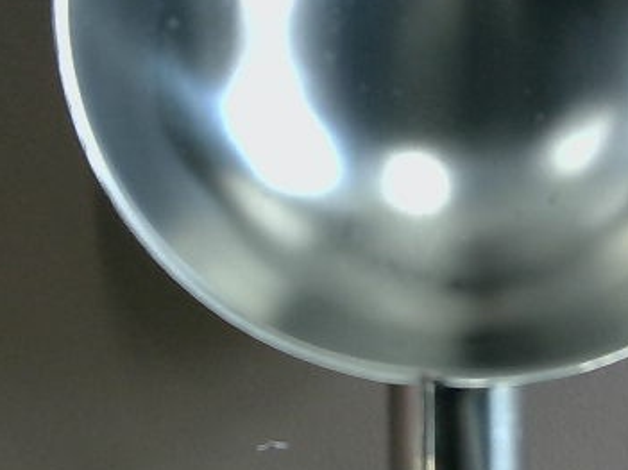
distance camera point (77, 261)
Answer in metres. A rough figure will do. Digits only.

0.15

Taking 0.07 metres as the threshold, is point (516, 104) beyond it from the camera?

Yes

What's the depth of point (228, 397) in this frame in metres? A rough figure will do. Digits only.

0.16

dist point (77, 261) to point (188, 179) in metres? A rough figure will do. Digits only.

0.04

